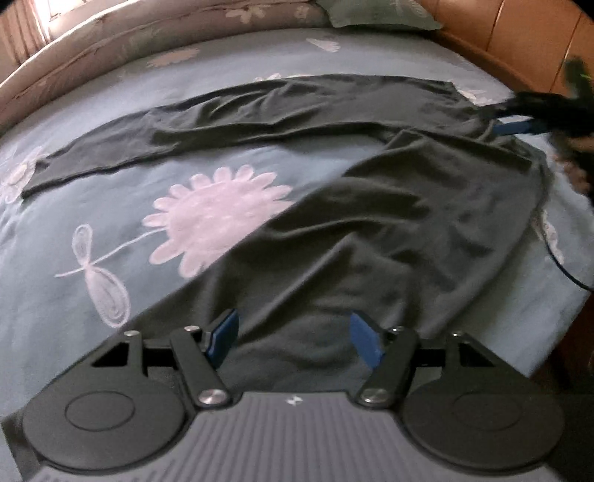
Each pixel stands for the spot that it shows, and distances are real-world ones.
| dist the point at (448, 305) to the point at (385, 265) | 63 mm. |
| depth difference (the point at (400, 100) farther than the point at (448, 305)) | 185 mm. |
| measured depth of the point at (394, 99) | 381 mm. |
| camera-to-point at (392, 282) distance | 205 mm. |
| closer one (the point at (324, 344), the point at (272, 228)) | The point at (324, 344). |
| the point at (385, 265) z-depth | 211 mm. |
